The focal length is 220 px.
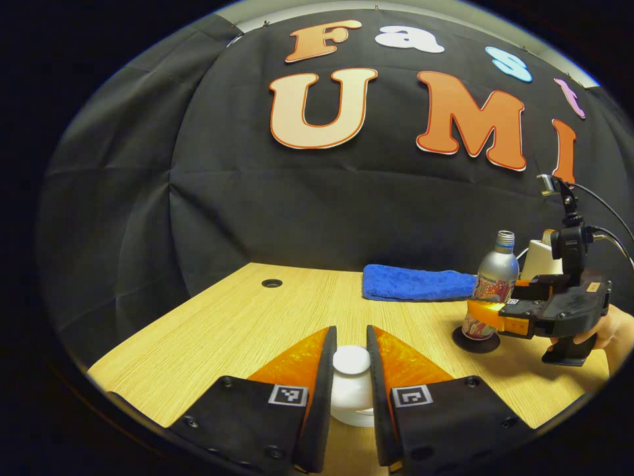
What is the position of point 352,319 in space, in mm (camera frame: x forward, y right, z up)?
(376, 65, -179)

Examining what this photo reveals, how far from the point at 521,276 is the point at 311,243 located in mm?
690

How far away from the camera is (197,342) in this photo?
0.885ft

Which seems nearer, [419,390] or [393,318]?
[419,390]

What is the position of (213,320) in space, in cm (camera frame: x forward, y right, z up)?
(34.5, -20.5, -17.6)

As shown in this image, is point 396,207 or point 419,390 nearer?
point 419,390

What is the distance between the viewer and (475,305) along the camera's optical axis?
0.740 feet

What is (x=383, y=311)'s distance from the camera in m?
0.398

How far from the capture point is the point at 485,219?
45.2 cm

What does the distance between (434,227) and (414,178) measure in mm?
159

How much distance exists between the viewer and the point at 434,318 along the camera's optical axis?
344 millimetres

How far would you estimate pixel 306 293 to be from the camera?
0.494 metres

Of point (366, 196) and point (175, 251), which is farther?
point (175, 251)

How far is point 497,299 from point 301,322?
0.336m

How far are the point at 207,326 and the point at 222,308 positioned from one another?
7.7 cm

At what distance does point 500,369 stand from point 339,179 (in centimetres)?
58.2

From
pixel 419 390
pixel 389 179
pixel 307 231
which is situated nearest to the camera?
pixel 419 390

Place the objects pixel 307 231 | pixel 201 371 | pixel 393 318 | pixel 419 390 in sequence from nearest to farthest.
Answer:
pixel 419 390 → pixel 201 371 → pixel 393 318 → pixel 307 231

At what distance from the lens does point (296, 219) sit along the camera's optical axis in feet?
1.966

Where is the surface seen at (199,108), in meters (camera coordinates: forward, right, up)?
(0.505, -0.427, 0.491)

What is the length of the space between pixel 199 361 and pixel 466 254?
2.267 feet

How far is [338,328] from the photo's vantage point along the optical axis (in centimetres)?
34.7

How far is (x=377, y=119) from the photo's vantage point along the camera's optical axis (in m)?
0.453
